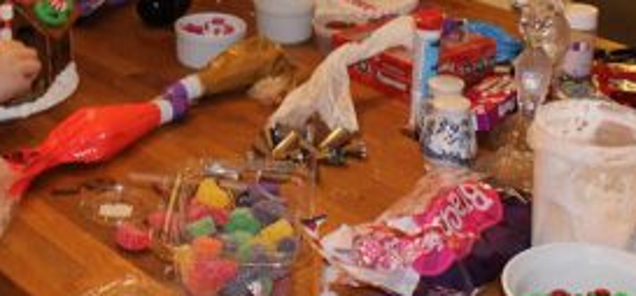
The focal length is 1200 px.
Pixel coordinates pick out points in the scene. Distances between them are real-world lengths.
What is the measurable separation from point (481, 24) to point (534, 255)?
0.77 metres

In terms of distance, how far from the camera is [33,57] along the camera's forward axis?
1556 millimetres

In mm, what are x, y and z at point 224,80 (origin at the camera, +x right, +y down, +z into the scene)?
(-127, -92, 1641)

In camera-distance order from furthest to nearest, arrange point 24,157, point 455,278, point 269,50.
point 269,50 → point 24,157 → point 455,278

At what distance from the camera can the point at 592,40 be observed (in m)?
1.61

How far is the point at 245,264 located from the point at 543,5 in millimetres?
463

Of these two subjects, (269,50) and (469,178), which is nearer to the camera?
(469,178)

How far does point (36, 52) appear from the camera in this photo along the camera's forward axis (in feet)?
5.26

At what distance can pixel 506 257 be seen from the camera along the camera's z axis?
1.22 m

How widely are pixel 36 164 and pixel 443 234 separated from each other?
51 cm

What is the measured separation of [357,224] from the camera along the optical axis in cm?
131

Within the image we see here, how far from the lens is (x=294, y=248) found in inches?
48.6

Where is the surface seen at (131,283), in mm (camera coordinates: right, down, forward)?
(-187, 136, 1201)

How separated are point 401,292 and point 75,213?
15.8 inches

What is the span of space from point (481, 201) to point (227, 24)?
2.33ft

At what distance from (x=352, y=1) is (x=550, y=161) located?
32.8 inches

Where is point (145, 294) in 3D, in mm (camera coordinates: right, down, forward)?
(-170, 145, 1182)

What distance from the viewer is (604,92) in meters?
1.63

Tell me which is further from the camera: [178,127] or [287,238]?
[178,127]

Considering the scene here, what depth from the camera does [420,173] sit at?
1.45 m

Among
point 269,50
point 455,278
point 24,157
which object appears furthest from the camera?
point 269,50

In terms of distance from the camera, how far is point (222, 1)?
206 centimetres
